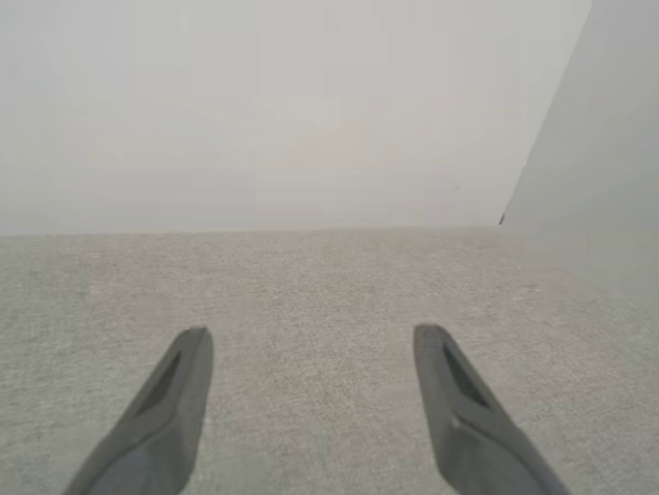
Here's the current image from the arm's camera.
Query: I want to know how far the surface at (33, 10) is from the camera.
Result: 40.3 cm.
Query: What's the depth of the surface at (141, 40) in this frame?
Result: 44.6 cm.
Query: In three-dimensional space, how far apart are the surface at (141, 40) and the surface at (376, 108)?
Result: 25.5 cm.
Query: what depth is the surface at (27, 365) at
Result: 22.1 cm.
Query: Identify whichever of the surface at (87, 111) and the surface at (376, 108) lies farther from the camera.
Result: The surface at (376, 108).
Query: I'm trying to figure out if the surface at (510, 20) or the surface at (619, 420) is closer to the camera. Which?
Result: The surface at (619, 420).
